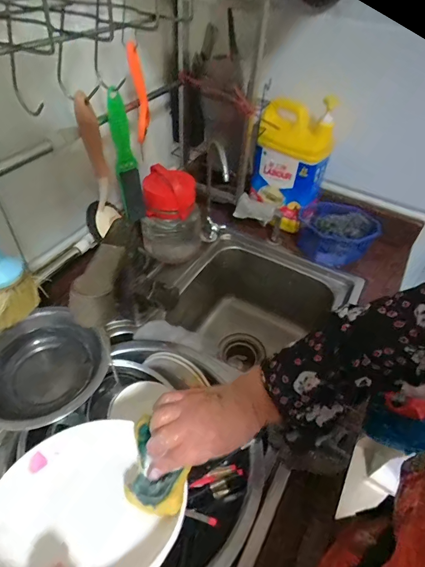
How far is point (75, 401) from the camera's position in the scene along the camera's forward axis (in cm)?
46.7

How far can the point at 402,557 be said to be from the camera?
23.5cm

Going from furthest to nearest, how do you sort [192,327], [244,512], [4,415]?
[192,327], [4,415], [244,512]

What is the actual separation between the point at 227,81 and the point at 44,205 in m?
0.401

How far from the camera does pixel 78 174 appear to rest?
595 mm

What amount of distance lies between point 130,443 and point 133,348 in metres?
0.208

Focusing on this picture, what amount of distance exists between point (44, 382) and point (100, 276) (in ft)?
0.872

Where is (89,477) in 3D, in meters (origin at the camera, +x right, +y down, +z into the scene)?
(-0.131, 0.207, 0.373)

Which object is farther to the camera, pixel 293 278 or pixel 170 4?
pixel 293 278

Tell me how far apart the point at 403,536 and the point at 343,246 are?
56.0 cm

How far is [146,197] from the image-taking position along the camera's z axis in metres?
0.639

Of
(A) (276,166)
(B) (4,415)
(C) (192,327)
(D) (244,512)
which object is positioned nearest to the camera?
(D) (244,512)

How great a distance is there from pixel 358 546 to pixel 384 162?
57.3 cm

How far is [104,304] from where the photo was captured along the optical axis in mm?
359

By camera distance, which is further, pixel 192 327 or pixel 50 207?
pixel 192 327

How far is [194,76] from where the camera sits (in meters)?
0.678

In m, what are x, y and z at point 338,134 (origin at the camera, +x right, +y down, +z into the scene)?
(0.221, -0.260, 0.613)

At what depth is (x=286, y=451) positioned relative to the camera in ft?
1.521

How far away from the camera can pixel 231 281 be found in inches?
34.16

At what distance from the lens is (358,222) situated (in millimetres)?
719

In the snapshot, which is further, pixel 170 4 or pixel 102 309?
pixel 170 4

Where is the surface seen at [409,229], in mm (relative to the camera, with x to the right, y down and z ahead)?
(441, -121, 785)

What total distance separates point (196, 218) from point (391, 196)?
43.5 centimetres
